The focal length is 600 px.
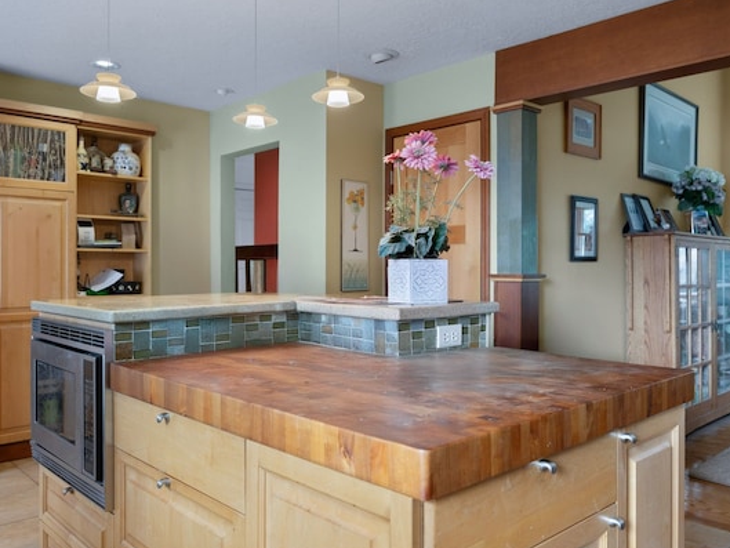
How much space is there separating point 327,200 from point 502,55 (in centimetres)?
141

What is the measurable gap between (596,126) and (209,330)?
3.16 metres

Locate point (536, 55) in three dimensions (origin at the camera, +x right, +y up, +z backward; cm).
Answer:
(97, 124, -342)

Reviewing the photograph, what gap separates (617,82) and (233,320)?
2356 millimetres

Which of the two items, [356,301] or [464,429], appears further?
[356,301]

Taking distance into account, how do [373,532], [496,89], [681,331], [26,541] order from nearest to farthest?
[373,532]
[26,541]
[496,89]
[681,331]

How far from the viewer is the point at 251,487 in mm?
1294

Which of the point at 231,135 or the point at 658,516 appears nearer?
the point at 658,516

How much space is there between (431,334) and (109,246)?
314 centimetres

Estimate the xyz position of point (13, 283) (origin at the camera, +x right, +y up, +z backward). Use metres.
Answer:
(-2.22, -0.06, -3.81)

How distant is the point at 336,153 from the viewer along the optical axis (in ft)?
13.2

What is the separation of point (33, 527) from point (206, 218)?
9.07 ft

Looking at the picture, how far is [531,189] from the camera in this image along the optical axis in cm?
353

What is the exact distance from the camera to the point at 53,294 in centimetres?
396

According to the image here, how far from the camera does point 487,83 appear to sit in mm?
3668

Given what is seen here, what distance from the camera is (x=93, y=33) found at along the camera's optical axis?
330 cm

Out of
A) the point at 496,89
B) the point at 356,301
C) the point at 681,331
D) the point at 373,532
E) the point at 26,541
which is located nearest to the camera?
the point at 373,532

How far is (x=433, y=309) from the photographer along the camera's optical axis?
6.60 ft

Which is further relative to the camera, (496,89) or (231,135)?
(231,135)

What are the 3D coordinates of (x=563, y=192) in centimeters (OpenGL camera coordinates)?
(126, 52, -383)

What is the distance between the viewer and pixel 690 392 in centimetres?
162

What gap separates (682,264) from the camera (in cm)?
431

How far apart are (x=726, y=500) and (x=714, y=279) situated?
2113 millimetres
